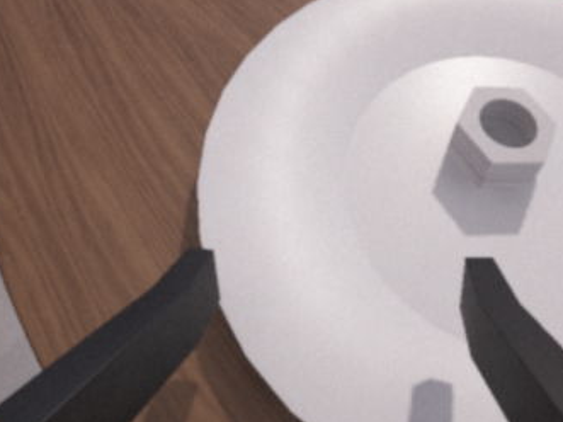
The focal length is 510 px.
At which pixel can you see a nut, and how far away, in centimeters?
(509, 119), 16.5 centimeters

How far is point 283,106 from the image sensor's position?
6.78 inches

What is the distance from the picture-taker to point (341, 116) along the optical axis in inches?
6.92

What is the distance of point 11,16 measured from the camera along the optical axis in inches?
9.05

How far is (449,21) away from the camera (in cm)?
19.2

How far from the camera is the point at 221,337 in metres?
0.148

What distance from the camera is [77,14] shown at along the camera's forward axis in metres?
0.224

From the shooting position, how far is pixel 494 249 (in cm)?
15.0

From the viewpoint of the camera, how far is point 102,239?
0.546 ft

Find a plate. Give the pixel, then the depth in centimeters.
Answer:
(397, 218), 15.8 centimeters
